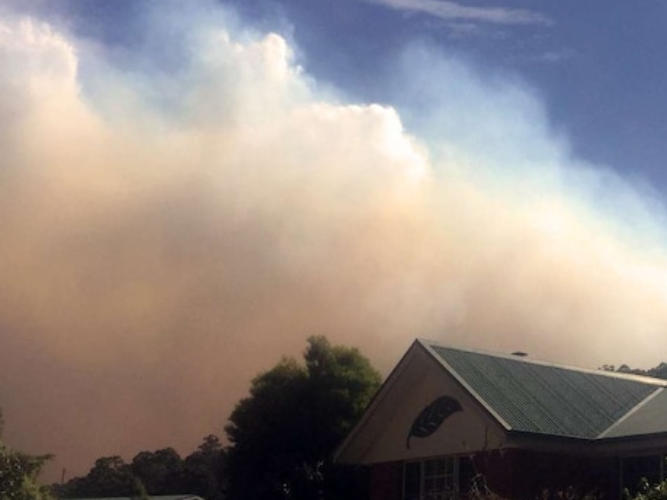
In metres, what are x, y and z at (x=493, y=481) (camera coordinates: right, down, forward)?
(2.93, 4.25, 23.69)

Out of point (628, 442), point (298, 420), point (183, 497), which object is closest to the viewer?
point (628, 442)

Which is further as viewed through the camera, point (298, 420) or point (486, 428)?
point (298, 420)

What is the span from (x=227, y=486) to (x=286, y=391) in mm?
3587

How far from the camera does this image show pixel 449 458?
1016 inches

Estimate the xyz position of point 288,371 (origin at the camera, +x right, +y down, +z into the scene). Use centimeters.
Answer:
(-147, 400, 4301)

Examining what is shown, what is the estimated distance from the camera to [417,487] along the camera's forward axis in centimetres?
2655

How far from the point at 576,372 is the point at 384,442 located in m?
4.41

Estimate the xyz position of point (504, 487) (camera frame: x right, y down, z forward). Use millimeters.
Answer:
(3099, 4298, 23366)

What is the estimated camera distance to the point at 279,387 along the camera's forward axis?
42436 millimetres

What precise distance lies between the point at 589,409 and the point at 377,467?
492 cm

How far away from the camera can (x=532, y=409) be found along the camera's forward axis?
24656 millimetres

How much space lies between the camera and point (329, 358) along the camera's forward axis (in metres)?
43.0

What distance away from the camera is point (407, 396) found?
88.8 feet

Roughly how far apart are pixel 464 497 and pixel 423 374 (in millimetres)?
11108

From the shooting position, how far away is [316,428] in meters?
41.7

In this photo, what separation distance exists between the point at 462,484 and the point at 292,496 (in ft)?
45.5

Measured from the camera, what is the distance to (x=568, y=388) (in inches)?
1047

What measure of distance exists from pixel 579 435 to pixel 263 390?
64.7 ft

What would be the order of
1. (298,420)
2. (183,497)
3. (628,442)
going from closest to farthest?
1. (628,442)
2. (298,420)
3. (183,497)

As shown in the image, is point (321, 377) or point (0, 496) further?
point (321, 377)

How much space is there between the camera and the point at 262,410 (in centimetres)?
4210

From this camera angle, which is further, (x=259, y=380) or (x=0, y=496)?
(x=259, y=380)
